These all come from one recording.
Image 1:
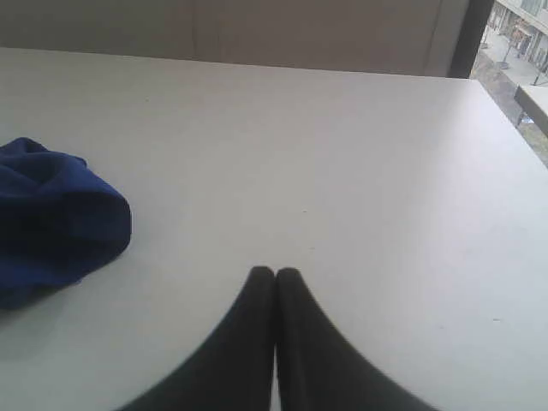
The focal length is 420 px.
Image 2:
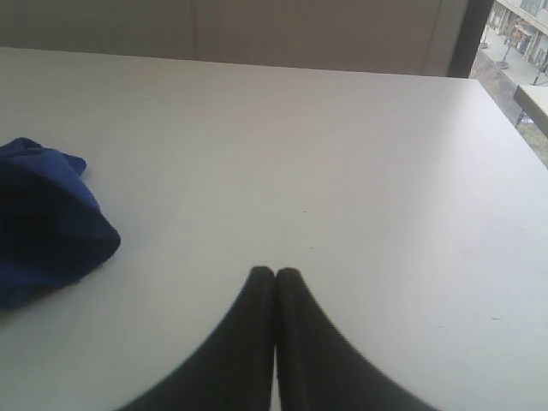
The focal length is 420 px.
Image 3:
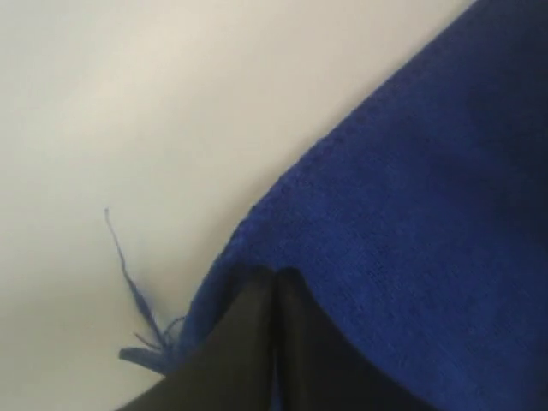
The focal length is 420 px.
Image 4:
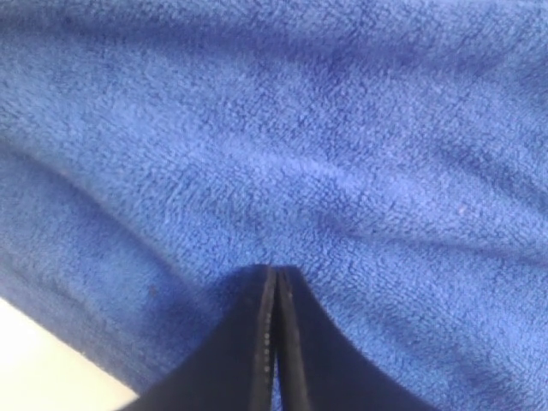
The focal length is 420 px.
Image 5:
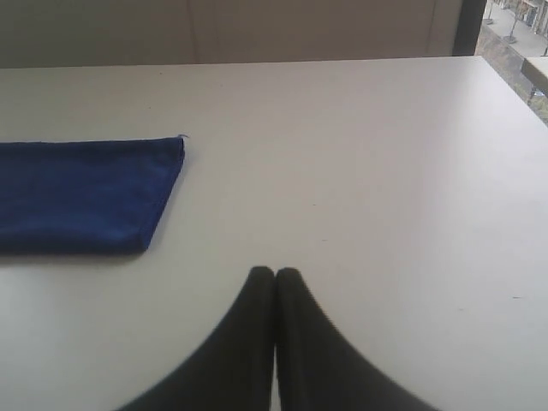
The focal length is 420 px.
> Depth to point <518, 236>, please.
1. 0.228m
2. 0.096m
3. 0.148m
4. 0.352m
4
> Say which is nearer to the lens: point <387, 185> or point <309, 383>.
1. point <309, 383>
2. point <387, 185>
1
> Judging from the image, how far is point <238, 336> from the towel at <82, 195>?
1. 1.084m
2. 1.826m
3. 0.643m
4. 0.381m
4
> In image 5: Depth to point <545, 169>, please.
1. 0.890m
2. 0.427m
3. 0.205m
2
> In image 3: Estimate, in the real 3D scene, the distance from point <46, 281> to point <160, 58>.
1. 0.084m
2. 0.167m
1
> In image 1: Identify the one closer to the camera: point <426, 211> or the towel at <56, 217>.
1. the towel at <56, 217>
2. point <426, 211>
1
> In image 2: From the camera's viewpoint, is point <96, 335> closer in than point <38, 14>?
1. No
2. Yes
2
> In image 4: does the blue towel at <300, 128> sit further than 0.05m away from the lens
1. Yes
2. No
1
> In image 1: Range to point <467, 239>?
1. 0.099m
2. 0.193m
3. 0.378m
3
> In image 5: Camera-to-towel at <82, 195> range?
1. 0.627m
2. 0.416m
2
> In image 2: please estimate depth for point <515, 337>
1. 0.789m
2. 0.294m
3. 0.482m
2
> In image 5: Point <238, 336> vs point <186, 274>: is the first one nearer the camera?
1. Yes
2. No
1
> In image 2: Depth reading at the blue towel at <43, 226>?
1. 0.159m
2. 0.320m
2
